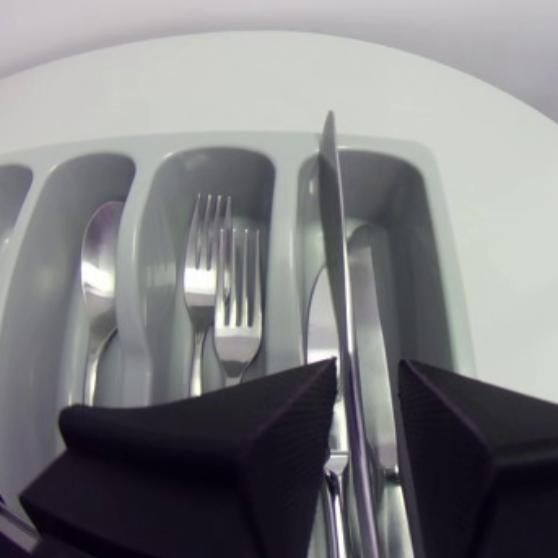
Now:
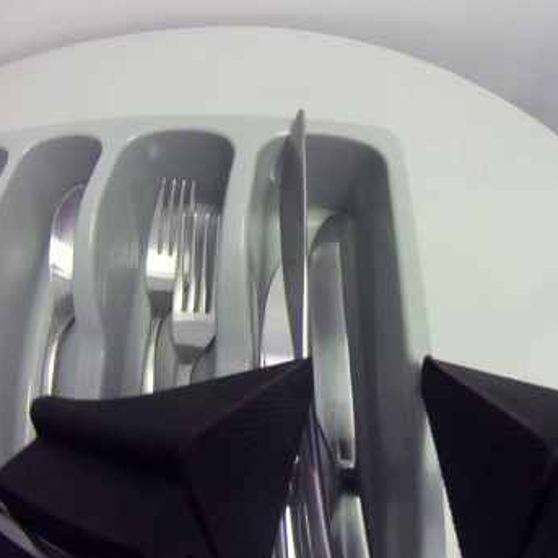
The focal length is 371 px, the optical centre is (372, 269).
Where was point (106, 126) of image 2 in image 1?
[138, 143]
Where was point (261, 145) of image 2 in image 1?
[301, 161]
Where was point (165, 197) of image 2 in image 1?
[200, 213]
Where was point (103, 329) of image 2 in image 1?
[148, 347]
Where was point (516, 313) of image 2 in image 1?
[541, 313]
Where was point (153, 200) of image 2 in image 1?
[188, 216]
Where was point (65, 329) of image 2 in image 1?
[105, 345]
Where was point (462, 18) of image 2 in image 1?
[475, 20]
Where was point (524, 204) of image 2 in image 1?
[544, 206]
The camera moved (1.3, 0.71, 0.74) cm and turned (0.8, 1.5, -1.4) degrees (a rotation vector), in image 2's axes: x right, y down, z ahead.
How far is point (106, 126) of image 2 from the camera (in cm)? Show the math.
In image 1: (138, 143)
Lens distortion: too large to triangulate
Depth by eye ~ 13.1 cm
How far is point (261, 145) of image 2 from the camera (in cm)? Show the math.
In image 1: (301, 161)
Lens distortion: too large to triangulate
Depth by eye ~ 14.4 cm
